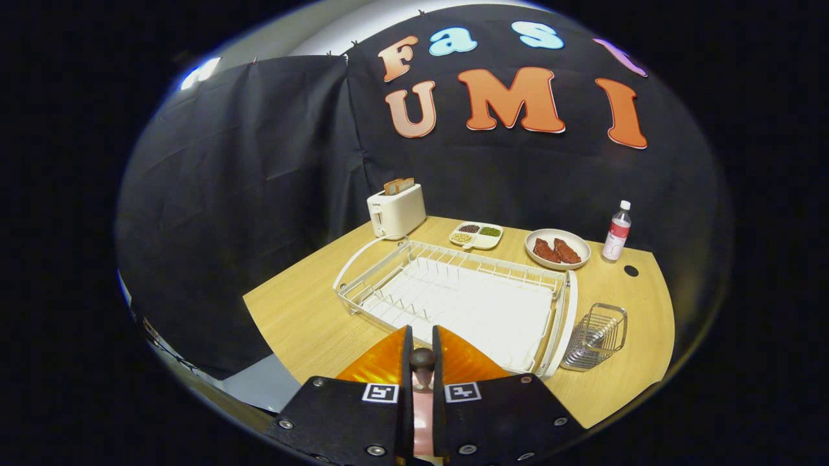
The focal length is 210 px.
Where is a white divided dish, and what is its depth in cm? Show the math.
Pixel: (478, 235)
Opposite edges: (449, 235), (502, 235)
Apparent span = 502 - 449 = 53 px
Actual span ≈ 16.4 cm
Distance from the camera = focal length · actual span / apparent span = 210 · 16.4 / 53 = 65.0 cm
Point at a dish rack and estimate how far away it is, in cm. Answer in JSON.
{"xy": [454, 290], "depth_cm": 42.9}
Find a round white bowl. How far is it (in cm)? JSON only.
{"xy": [557, 248], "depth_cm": 49.5}
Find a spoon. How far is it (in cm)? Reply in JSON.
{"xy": [421, 363], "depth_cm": 9.1}
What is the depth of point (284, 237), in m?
0.876
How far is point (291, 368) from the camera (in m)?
0.264
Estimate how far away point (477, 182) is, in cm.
75.0
